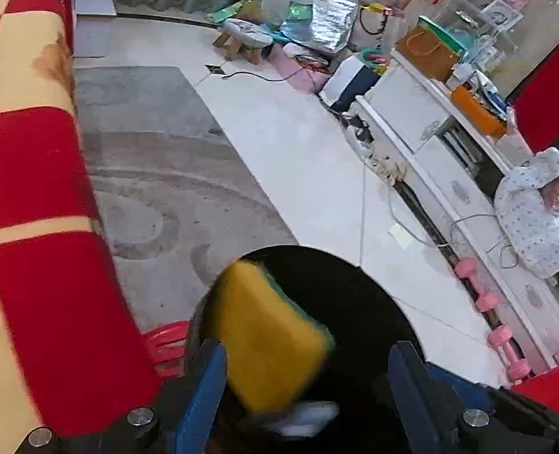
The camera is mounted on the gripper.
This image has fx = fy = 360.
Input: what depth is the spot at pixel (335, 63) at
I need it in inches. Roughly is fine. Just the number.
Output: 73
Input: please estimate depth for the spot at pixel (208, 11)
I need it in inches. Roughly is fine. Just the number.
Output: 79
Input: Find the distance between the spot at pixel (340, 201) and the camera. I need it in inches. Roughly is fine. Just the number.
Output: 51
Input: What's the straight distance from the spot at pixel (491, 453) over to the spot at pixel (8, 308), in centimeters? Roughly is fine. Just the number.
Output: 22
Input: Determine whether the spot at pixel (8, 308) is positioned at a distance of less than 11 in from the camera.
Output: Yes
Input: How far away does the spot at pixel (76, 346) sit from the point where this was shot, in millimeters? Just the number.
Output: 162
